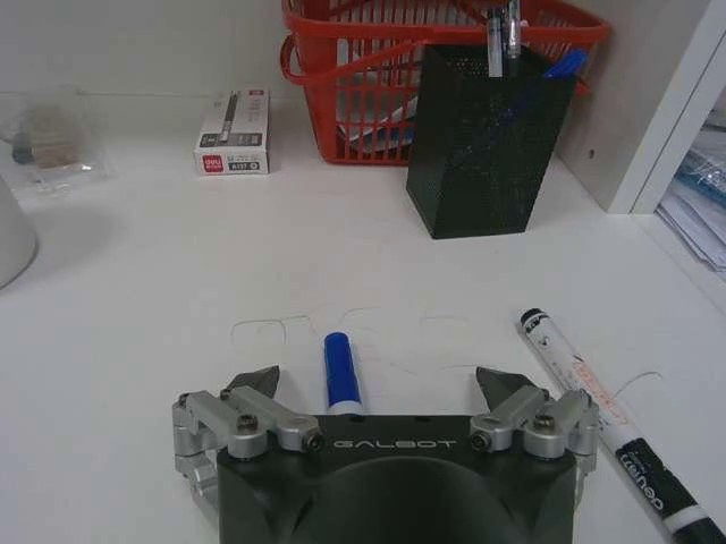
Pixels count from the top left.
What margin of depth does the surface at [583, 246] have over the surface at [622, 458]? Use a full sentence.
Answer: Taking the surface at [622, 458] as the reference, the surface at [583, 246] is farther away by 125 mm.
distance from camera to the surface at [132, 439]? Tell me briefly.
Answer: The surface at [132, 439] sits 193 mm from the camera.
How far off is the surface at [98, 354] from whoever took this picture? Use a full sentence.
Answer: The picture puts the surface at [98, 354] at a depth of 227 mm.
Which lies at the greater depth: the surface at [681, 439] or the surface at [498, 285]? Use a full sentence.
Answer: Of the surface at [681, 439] and the surface at [498, 285], the more distant from the viewpoint is the surface at [498, 285].
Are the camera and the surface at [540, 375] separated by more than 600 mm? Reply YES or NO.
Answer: NO
